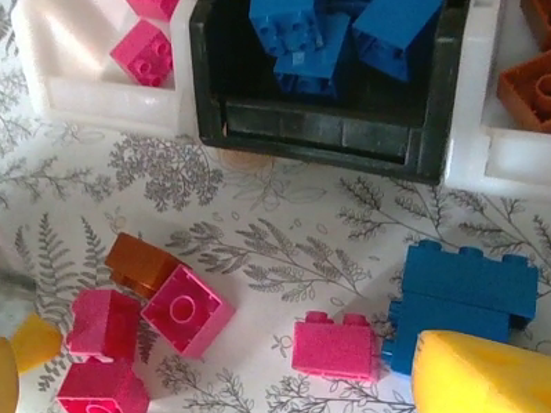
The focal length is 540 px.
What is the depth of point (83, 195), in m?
0.339
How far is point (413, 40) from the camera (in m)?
0.261
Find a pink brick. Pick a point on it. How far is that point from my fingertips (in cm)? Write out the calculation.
Where the fingertips would meet: pixel (215, 362), depth ~ 9.3 cm
Pink brick: pixel (337, 348), depth ~ 21.7 cm
Ahead = object depth - fingertip depth = 21.7 - 9.3 = 12.4 cm
Right of the fingertips ~ 5.1 cm
Down from the fingertips ~ 4.2 cm
Straight-line distance = sqrt(ahead**2 + right**2 + down**2) = sqrt(12.4**2 + 5.1**2 + 4.2**2) = 14.1 cm
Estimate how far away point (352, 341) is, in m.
0.216
